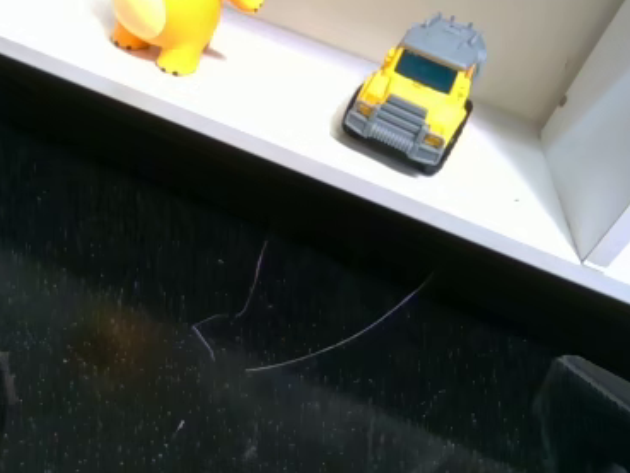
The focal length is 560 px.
So how far away from us is the spot at <313, 369> in this picture, in centimeters? 30.9
Is the truck located at <417, 79> or is the spot at <255, 453> the farther one from the camera? truck located at <417, 79>
Figure out the depth difference between the spot at <183, 193> and the closer spot at <555, 226>
(in centimeters) 5.9
Give the range difference of the spot at <308, 58> relative to the spot at <434, 472>. (in centimeters) 13.4
